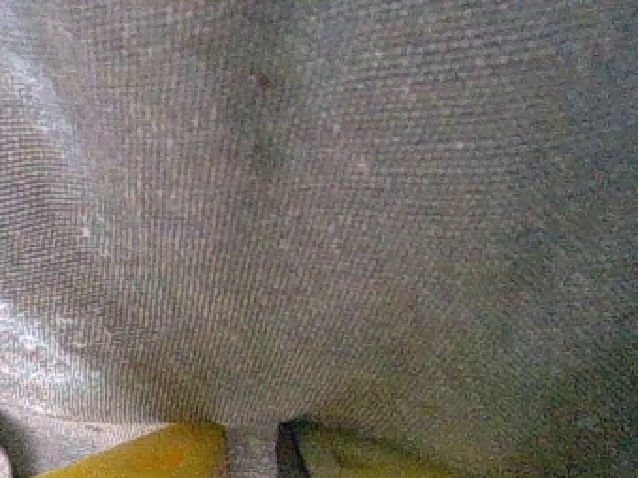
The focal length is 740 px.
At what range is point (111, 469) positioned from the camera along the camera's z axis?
7.6 cm

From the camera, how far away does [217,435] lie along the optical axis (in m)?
0.087

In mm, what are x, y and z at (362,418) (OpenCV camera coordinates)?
(5, 21, 90)

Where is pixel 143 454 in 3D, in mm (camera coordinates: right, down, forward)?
(-19, 23, 80)

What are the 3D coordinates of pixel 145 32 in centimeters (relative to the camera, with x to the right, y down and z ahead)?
(-1.3, -1.6, 5.5)

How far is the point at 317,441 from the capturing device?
84mm

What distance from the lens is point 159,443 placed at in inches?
3.26

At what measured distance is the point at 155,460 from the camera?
0.079m

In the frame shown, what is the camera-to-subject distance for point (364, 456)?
8.2 centimetres

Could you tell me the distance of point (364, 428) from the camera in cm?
9.0

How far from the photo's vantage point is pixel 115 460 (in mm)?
78

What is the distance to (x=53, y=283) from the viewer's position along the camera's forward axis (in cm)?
8.0
